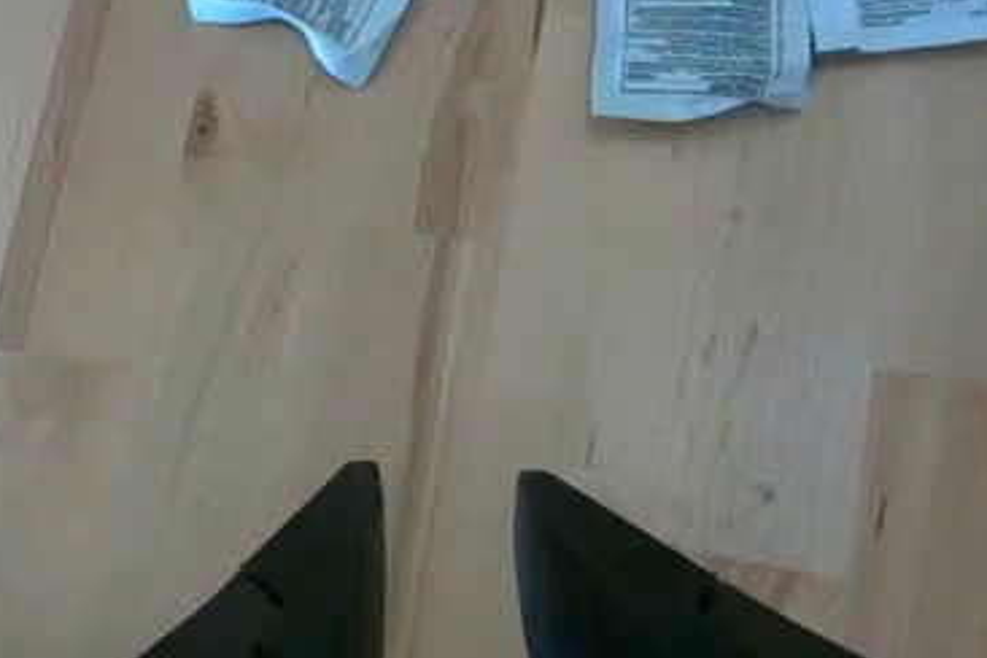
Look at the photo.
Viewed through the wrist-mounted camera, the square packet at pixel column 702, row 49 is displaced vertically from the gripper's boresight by 52 mm up.
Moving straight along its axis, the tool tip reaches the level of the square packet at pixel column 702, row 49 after 128 mm.
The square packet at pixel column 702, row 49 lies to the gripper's right.
